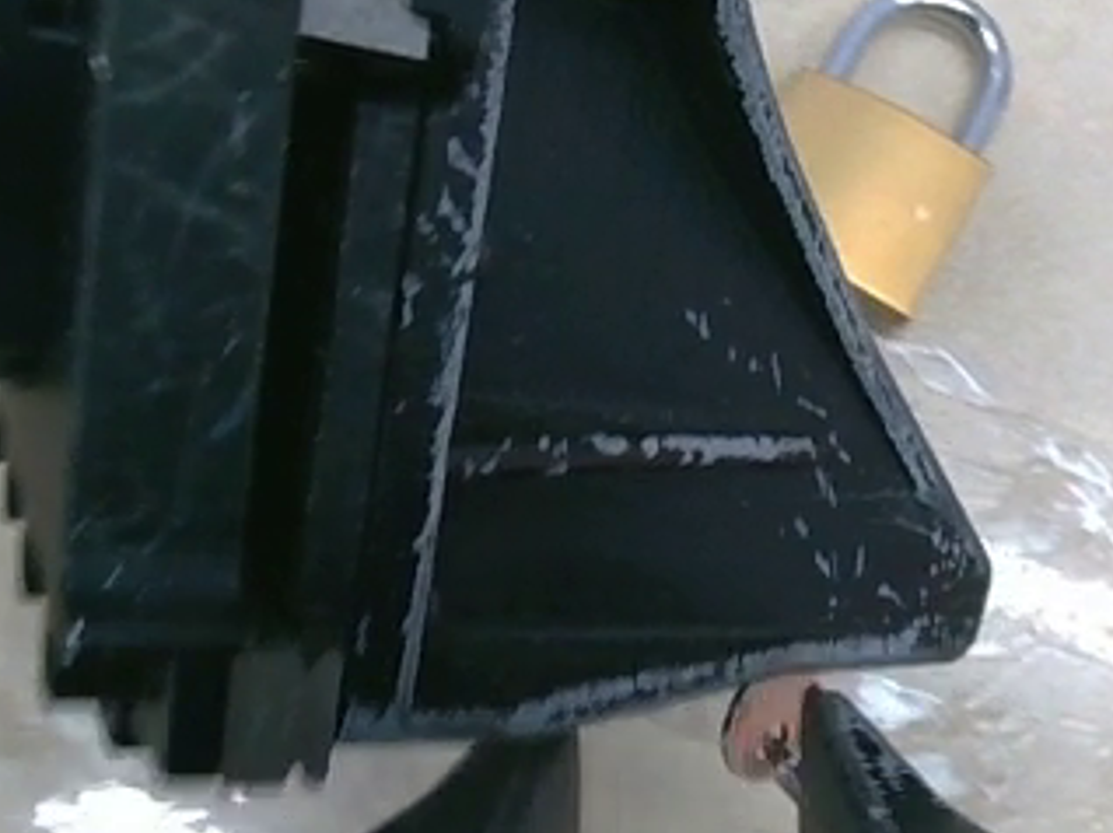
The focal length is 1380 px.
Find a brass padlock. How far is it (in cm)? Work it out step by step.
Pixel: (894, 183)
Edge pixels: (795, 78), (981, 184)
Apparent size = √((981 - 795)² + (184 - 78)²) = 214 px
True size ≈ 3.6 cm
Depth = focal length · true size / apparent size = 1380 · 3.6 / 214 = 23.2 cm
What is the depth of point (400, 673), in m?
0.10
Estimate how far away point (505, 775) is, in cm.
11.5
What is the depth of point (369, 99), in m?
0.08
